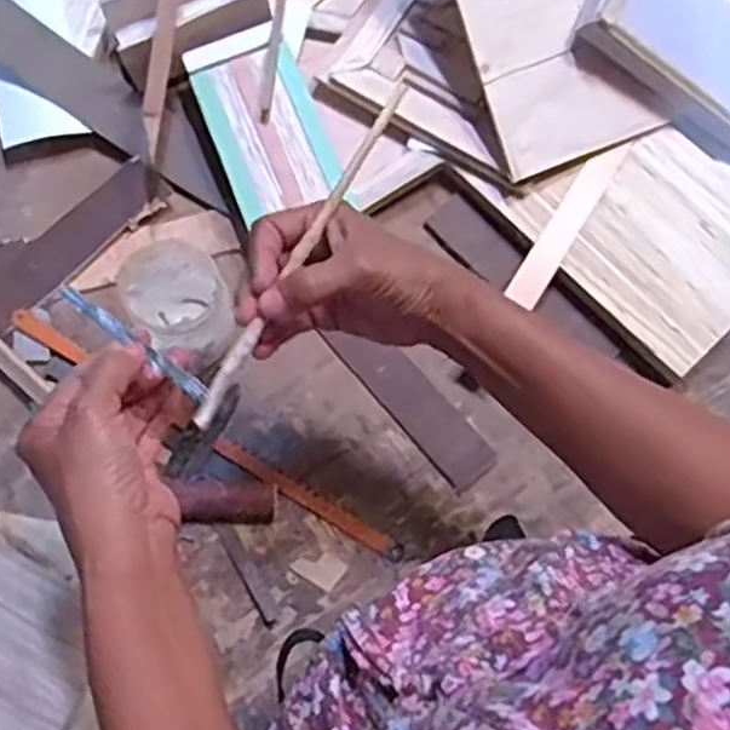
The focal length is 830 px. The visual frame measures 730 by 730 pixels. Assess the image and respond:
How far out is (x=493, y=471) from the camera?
57.0 centimetres

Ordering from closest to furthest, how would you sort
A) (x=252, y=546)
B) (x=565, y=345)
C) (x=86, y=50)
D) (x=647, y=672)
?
(x=647, y=672), (x=565, y=345), (x=252, y=546), (x=86, y=50)

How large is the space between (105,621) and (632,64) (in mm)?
507

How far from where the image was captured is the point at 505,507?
1.856ft

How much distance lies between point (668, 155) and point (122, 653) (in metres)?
0.503

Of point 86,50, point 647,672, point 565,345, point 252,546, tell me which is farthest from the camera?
point 86,50

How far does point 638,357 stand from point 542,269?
9.0 cm

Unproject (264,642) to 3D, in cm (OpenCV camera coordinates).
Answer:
(-6.4, 17.3, 52.9)

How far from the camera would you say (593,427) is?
417 millimetres

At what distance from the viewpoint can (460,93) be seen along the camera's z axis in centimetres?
60.8

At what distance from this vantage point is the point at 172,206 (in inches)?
23.52

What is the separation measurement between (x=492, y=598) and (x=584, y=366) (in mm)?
122

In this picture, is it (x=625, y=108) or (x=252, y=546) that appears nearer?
(x=252, y=546)

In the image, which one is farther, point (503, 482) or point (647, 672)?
point (503, 482)

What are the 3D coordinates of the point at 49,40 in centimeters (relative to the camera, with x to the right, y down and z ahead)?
(-23.9, -24.6, 60.0)

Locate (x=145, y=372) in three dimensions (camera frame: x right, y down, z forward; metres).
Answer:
(-0.109, 0.003, 0.405)

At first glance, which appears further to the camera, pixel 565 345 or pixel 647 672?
pixel 565 345

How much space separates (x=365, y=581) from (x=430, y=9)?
419mm

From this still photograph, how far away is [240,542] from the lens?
1.784ft

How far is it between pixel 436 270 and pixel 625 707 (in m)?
0.233

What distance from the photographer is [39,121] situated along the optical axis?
1.933ft

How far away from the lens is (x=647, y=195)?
0.608 m

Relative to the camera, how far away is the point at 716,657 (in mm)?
245
